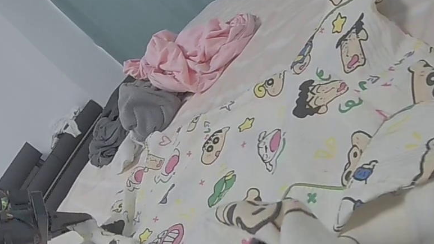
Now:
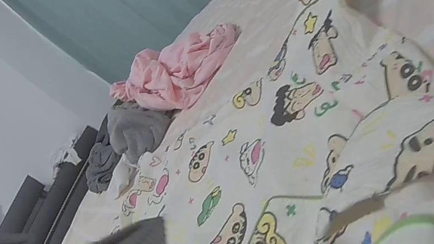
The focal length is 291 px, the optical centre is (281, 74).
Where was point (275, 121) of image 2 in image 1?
[297, 113]
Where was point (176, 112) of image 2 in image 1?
[188, 95]
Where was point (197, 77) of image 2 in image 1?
[213, 63]
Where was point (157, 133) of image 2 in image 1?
[167, 113]
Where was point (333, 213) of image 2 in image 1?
[357, 203]
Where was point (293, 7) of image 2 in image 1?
[320, 5]
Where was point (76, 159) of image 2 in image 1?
[76, 132]
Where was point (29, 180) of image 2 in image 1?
[27, 147]
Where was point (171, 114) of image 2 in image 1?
[182, 96]
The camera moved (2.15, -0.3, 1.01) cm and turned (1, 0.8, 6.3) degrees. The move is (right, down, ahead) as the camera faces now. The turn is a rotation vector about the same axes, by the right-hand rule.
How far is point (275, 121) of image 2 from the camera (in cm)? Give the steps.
Same point in image 1: (297, 113)
Lens distortion: small
With the camera's turn undone = (297, 113) rotated by (-1, -0.8, -6.3) degrees = (297, 116)
Parallax in x = 297 - 275 = 22 px
Pixels from centre = 297 - 281 = 16 px
Depth = (focal length · move right - pixels from centre · move ahead) / parallax = (291 · 2.15 - 16 · 1.01) / 22 = (625.65 - 16.16) / 22 = 609.49 / 22 = 27.7 cm
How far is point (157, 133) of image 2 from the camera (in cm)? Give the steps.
Same point in image 1: (167, 113)
Lens distortion: too large to triangulate
Estimated depth ≈ 57.6 cm
